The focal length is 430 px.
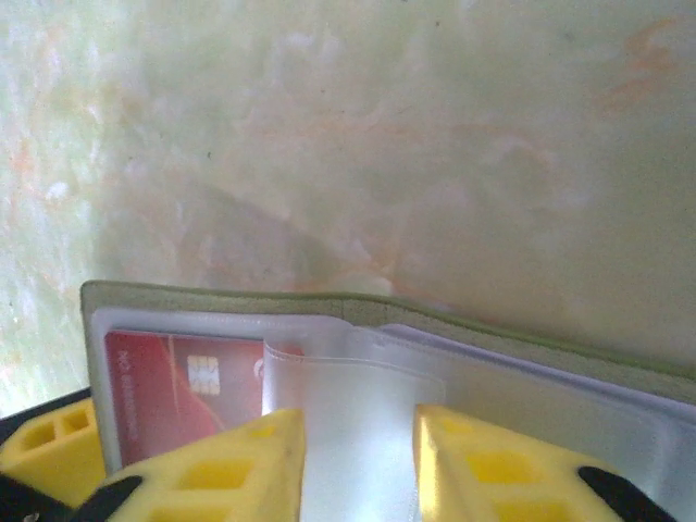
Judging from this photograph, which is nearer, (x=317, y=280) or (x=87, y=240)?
(x=317, y=280)

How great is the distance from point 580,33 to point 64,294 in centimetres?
27.1

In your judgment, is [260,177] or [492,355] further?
[260,177]

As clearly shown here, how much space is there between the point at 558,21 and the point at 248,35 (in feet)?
0.272

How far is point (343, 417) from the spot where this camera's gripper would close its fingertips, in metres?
0.012

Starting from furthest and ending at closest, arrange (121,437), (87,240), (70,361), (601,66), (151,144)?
(70,361)
(87,240)
(151,144)
(121,437)
(601,66)

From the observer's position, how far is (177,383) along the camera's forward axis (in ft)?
0.364

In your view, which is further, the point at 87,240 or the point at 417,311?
the point at 87,240

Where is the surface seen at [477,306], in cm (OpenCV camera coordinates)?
(2.9, 1.0, 9.5)

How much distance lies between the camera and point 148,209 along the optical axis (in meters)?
0.169

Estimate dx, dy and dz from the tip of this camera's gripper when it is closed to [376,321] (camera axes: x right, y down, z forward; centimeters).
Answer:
(0.4, -2.2, 0.8)

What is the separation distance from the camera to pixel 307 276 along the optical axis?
0.409 feet

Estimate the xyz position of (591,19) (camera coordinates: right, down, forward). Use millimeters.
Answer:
(42, -42, 73)

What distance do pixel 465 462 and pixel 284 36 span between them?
109 millimetres

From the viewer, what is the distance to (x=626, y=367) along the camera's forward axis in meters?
0.080

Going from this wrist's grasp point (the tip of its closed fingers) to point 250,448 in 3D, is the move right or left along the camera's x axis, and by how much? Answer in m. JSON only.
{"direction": "left", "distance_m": 0.019}

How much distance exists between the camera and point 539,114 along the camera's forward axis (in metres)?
0.080

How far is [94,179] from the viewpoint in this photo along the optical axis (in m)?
0.192

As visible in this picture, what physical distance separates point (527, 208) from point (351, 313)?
1.80 inches

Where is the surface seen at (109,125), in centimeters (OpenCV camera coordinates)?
(-10.1, -5.7, 17.5)

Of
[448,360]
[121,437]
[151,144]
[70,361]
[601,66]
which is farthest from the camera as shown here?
[70,361]

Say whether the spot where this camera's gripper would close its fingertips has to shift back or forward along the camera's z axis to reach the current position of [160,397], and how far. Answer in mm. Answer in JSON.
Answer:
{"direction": "forward", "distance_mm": 20}

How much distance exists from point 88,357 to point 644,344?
0.131 meters

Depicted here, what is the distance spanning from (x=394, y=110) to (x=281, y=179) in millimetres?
41

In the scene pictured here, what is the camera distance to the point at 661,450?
0.078 metres

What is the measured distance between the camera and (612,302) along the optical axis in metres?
0.079

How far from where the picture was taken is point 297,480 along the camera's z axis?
3.29 inches
